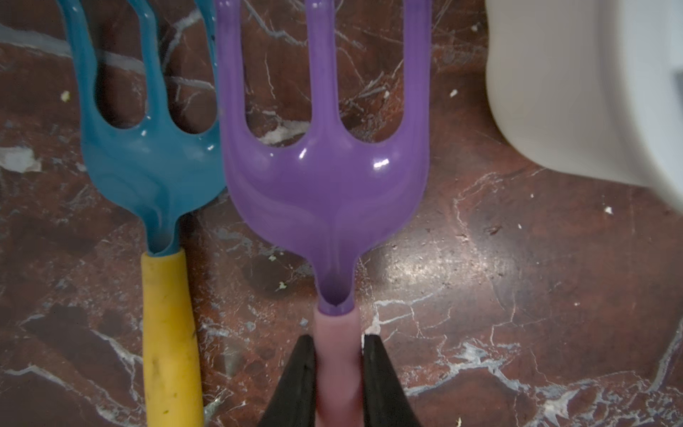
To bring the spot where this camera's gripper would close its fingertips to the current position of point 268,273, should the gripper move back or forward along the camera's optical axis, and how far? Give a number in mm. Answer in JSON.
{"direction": "forward", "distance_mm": 32}

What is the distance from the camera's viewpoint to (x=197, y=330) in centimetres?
13.4

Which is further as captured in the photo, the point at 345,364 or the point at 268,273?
the point at 268,273

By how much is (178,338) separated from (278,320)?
0.05 meters

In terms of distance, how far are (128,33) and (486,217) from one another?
0.605ft

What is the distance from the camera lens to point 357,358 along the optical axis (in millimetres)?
82

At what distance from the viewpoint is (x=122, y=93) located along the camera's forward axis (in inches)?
4.32

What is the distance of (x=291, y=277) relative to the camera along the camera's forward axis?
12.7 cm

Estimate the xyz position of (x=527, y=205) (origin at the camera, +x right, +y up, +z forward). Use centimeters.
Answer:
(9.4, 0.3, 12.0)

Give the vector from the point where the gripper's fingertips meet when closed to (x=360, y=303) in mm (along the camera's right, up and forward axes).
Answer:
(11, 3, 36)

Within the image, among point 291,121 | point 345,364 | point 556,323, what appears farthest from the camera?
point 556,323

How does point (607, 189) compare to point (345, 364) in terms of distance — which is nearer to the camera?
point (345, 364)

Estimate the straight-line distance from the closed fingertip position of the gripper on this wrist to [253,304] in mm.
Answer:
59

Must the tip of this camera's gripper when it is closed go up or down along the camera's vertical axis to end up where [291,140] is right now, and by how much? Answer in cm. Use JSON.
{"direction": "up", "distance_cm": 8.2}

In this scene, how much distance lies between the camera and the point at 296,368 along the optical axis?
2.97 inches

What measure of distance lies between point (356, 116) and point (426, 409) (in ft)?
0.54

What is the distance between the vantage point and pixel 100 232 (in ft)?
0.40

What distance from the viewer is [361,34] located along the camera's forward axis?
0.343ft

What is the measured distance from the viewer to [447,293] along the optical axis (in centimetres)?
12.9

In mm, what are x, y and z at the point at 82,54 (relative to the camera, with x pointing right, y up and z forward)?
(-109, 62, 101)

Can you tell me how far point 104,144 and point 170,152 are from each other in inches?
1.15

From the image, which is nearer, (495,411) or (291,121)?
(291,121)

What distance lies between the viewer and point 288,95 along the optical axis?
110mm

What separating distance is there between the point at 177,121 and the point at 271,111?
4.5 cm

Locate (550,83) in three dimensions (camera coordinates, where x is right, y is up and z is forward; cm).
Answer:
(5.2, 3.0, 5.9)

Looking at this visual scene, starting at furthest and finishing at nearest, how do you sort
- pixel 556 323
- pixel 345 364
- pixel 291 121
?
pixel 556 323 → pixel 291 121 → pixel 345 364

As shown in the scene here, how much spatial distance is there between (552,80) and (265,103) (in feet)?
0.34
